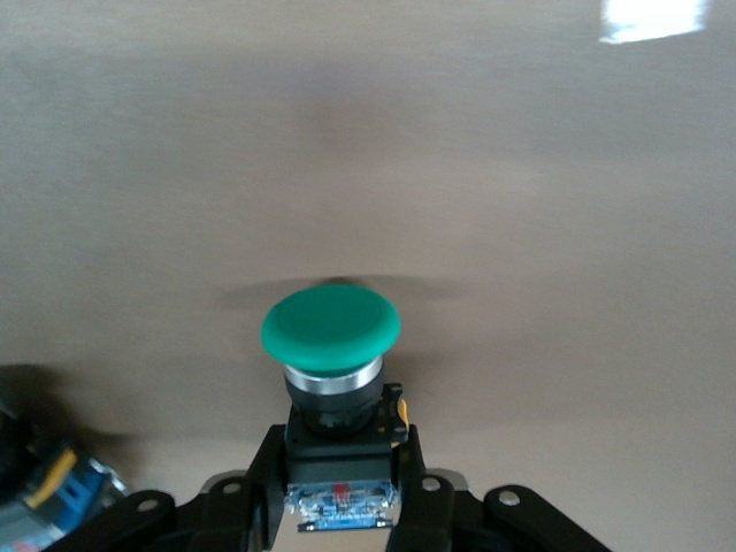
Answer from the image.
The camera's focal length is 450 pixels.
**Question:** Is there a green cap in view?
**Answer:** yes

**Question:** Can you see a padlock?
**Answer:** no

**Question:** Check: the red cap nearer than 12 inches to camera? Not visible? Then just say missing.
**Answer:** missing

